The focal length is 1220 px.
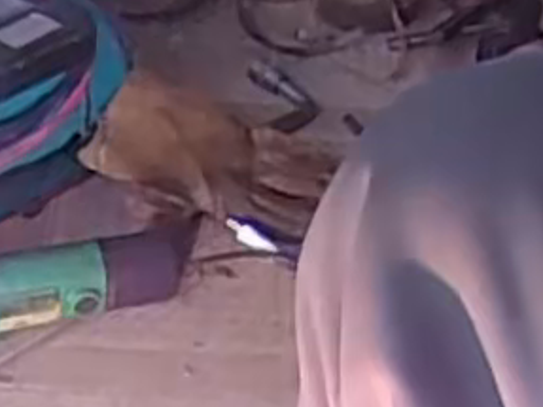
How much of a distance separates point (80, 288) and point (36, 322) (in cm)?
4.3

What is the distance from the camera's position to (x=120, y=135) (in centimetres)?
108.1

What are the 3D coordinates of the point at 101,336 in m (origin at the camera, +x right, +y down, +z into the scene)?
(-0.135, 0.105, 0.964)

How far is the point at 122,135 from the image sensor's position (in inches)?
42.56

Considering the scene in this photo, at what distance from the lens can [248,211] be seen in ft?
3.505

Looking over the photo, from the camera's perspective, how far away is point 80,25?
105.7 cm

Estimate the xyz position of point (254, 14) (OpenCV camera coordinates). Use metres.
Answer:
(-0.020, -0.218, 1.426)

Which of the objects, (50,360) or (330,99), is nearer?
(50,360)

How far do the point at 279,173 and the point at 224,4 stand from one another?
14.52 inches

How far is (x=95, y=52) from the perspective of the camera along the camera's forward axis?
108.4 centimetres

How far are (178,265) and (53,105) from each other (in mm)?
176

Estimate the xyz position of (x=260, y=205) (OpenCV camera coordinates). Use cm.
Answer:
(-1.0, 0.2, 107.6)

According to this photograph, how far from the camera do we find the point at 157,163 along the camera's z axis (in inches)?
42.09

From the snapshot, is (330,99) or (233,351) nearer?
(233,351)

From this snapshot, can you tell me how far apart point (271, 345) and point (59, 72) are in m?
0.295

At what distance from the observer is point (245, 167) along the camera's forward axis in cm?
110.1

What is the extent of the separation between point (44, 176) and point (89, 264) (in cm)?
20.4

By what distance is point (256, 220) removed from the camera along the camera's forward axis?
3.498 feet

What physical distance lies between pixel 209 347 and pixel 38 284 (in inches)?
5.80

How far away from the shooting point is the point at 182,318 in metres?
0.988
